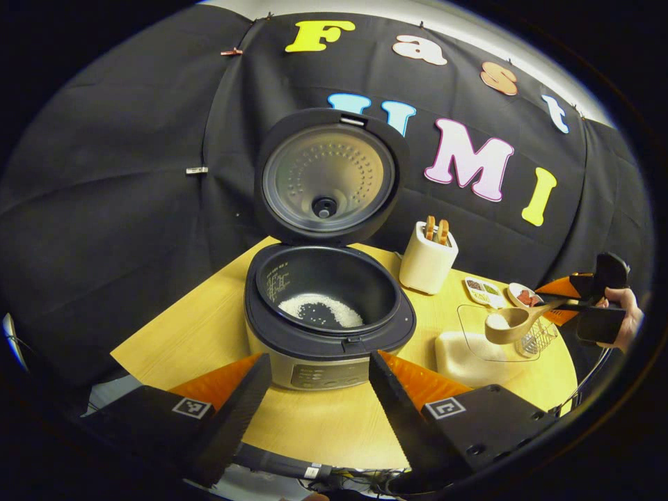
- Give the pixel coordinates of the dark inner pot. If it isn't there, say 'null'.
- <280, 284>
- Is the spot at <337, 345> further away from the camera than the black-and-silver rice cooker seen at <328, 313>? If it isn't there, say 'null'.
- no
